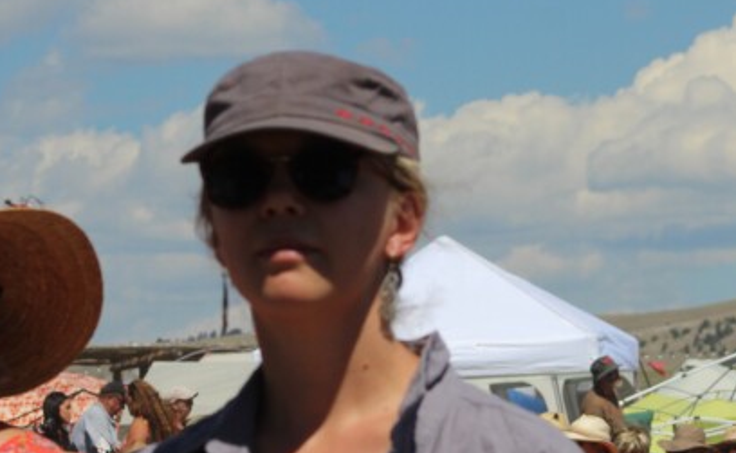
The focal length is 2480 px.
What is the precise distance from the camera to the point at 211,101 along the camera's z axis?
3760mm

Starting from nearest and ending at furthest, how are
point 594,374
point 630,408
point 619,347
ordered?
point 594,374 → point 619,347 → point 630,408

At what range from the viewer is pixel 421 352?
3842mm

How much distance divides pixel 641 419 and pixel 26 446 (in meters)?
23.5

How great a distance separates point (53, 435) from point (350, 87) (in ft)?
53.5

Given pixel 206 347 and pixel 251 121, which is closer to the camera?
pixel 251 121

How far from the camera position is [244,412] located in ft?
12.6

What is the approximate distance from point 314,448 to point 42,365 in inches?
73.4

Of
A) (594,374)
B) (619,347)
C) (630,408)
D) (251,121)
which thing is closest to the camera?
(251,121)

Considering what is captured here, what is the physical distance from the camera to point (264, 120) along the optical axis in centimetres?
364

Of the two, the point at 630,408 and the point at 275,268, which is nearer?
the point at 275,268

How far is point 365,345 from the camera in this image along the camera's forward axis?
379 centimetres

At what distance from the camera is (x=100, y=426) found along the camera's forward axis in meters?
19.2

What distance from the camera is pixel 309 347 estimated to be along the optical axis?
3.78 m

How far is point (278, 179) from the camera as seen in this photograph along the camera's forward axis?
3.71 metres

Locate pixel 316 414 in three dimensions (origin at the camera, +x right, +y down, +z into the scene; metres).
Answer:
(-0.08, 0.29, 3.78)

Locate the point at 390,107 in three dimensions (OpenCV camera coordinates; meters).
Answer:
(0.03, -0.18, 3.77)

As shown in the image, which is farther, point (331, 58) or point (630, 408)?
point (630, 408)

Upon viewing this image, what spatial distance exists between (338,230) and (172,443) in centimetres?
45

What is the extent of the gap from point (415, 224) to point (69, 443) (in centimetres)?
1641

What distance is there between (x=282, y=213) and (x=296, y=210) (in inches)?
0.9

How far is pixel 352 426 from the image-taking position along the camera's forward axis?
12.3 feet

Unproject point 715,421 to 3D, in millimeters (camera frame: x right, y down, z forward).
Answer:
(4698, 2637, 33407)
